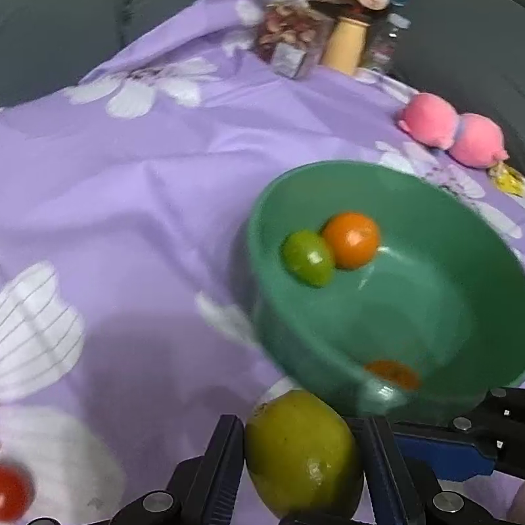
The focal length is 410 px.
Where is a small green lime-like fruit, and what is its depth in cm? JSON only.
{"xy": [309, 257], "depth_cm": 29.4}
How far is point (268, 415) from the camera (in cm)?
11.5
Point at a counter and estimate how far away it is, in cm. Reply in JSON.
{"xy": [127, 187], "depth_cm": 30.1}
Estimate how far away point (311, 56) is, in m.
0.55
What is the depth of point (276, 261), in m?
0.30
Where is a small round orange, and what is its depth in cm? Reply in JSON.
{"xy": [351, 240], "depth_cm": 30.5}
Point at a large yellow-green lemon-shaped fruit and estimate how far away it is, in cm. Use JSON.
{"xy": [304, 463], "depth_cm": 10.5}
